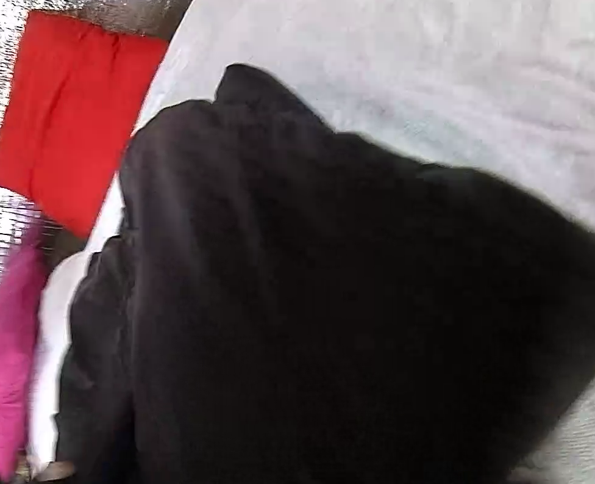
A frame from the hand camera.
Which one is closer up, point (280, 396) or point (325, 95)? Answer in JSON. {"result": "point (280, 396)"}
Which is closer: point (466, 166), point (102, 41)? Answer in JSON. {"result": "point (466, 166)"}
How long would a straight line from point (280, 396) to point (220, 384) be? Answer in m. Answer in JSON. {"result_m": 0.018}
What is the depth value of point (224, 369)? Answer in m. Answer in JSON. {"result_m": 0.094}
